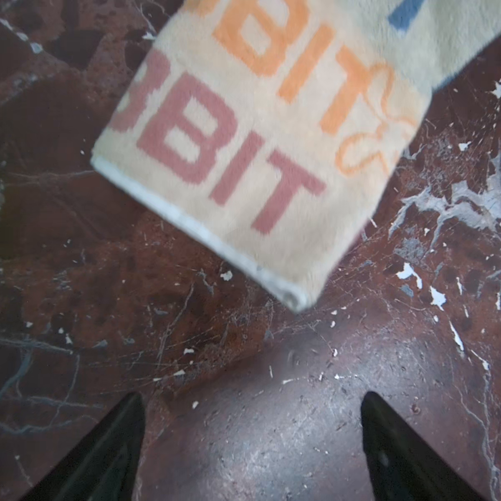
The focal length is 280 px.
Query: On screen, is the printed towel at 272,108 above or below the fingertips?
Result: above
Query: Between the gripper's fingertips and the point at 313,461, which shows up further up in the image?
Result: the gripper's fingertips
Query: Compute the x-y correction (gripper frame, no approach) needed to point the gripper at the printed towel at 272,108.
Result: 0.5in right, then 3.3in up
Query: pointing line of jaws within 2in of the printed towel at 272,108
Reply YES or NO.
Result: NO
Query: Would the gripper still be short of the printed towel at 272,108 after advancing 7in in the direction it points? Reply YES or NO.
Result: NO
